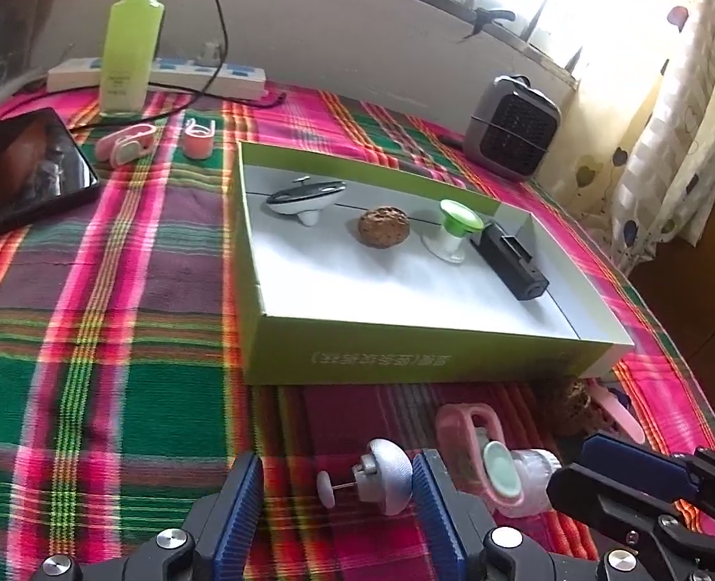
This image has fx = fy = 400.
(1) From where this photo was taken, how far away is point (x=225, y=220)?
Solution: That's 21.2 centimetres.
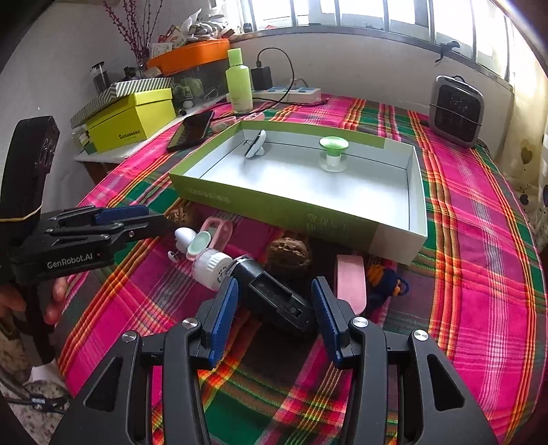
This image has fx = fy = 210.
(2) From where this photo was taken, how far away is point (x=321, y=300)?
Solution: That's 9.6 centimetres.
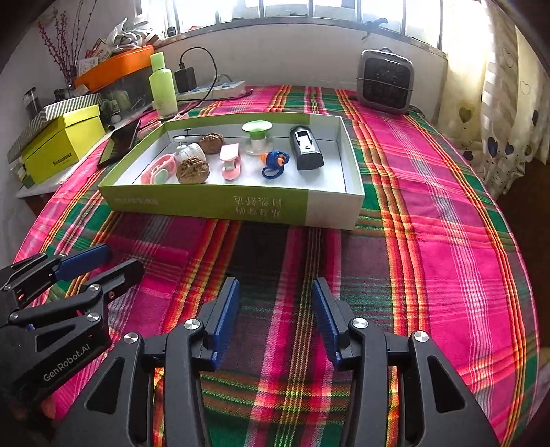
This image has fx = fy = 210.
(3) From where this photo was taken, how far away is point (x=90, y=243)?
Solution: That's 15.8 centimetres.
